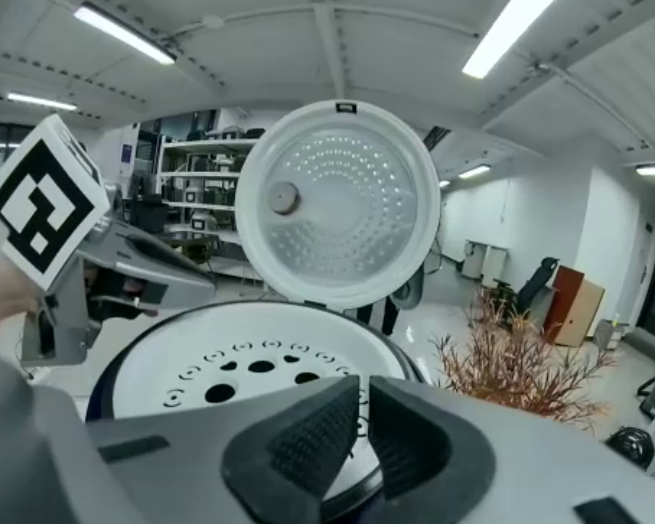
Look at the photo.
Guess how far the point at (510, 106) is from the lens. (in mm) Approximately 1575 millimetres.
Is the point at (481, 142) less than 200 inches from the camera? Yes.
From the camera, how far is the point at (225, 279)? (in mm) Approximately 3011 millimetres.
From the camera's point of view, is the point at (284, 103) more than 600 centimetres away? No.
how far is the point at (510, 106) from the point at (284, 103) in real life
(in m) Approximately 2.953 metres.
